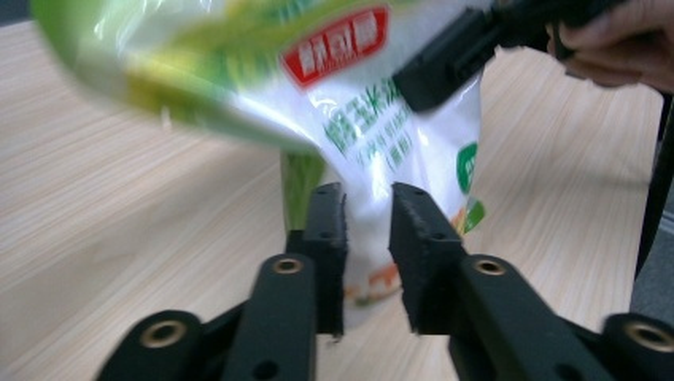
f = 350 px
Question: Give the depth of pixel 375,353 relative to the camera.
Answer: Approx. 16.8 centimeters

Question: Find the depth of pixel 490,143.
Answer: Approx. 28.4 centimeters

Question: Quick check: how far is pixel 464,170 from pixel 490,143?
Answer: Approx. 15.0 centimeters

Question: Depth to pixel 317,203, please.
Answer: Approx. 9.4 centimeters

